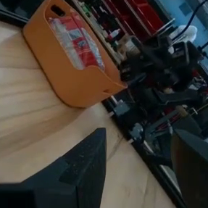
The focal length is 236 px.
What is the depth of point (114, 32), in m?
3.33
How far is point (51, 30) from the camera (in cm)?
52.7
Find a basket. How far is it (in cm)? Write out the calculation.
Location: (60, 74)
Edge pixels: (40, 4), (99, 101)
Size in pixels = √((99 - 40)² + (101 - 4)²) = 114 px
True size ≈ 26.6 cm
Depth = focal length × true size / size in pixels = 236 × 26.6 / 114 = 55.1 cm
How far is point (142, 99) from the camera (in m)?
0.76
